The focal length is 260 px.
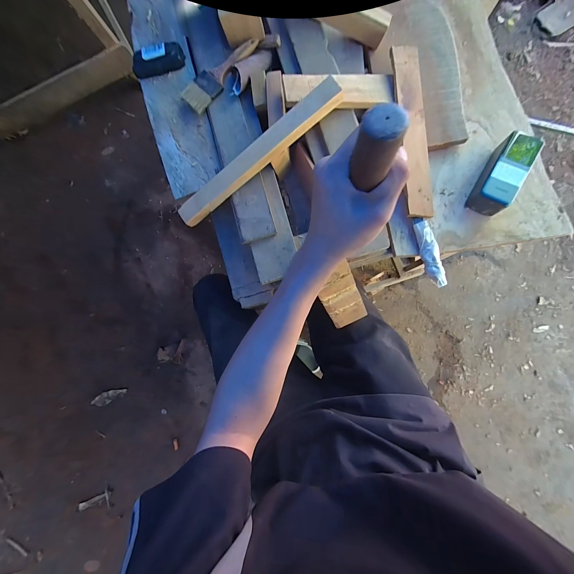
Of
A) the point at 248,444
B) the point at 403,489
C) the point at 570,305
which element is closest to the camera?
the point at 403,489

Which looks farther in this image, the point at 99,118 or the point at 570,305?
the point at 99,118

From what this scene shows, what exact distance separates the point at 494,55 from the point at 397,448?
732mm

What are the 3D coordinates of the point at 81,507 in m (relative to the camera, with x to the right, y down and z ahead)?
(-0.885, 0.949, 1.100)

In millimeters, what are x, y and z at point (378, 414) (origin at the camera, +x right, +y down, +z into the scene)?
(147, 205, 408)

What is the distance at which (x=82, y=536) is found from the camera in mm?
1103

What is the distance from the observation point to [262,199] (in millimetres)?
468

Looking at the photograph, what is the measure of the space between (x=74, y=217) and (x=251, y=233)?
48.13 inches

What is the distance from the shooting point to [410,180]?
462 mm

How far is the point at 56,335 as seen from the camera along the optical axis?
3.922 ft

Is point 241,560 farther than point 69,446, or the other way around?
point 69,446

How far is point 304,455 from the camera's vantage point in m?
0.403

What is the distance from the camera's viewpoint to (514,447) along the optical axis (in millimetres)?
977

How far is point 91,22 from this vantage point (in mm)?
998

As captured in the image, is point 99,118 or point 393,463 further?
point 99,118

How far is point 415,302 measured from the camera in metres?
1.074

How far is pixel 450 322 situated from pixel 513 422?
43.5cm

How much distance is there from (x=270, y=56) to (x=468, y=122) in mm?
411

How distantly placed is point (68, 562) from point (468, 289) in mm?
2048

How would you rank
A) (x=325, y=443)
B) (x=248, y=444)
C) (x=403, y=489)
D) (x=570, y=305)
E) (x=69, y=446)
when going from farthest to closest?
(x=69, y=446)
(x=570, y=305)
(x=325, y=443)
(x=248, y=444)
(x=403, y=489)

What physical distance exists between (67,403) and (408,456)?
4.655 ft

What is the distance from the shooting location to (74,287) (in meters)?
1.218

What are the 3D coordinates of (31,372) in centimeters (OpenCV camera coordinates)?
(-122.9, 41.0, 122.6)
